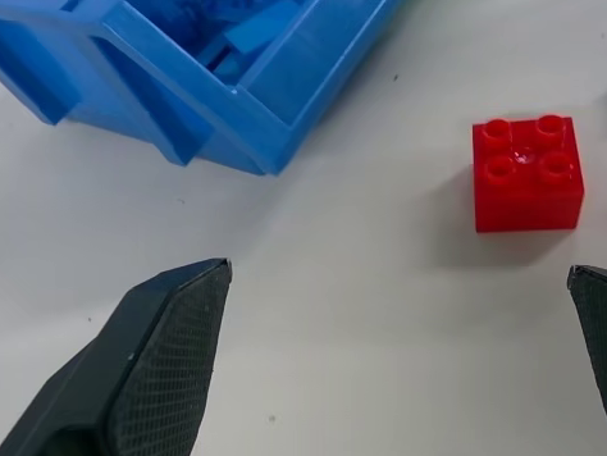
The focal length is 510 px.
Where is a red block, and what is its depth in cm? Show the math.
Location: (528, 182)
Opposite edges: (525, 120), (530, 229)
Span in the image = sqrt((530 - 525)^2 + (229 - 120)^2) = 109 px
Physical span: about 3.5 cm
Distance = focal length * physical span / span in the image = 510 * 3.5 / 109 = 16.4 cm
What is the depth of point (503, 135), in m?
0.161
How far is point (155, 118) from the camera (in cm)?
18.0
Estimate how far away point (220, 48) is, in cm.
21.7
